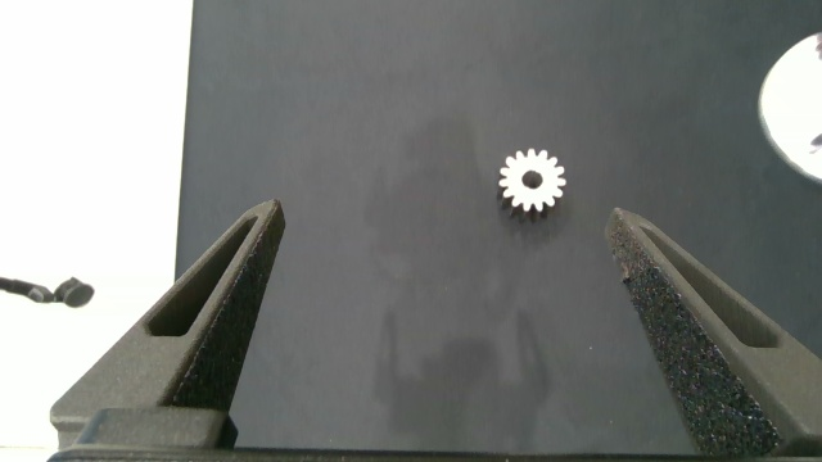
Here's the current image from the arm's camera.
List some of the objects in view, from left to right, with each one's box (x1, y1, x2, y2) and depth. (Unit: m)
white plastic gear: [498, 149, 566, 213]; 0.326 m
white round disc: [759, 35, 822, 182]; 0.344 m

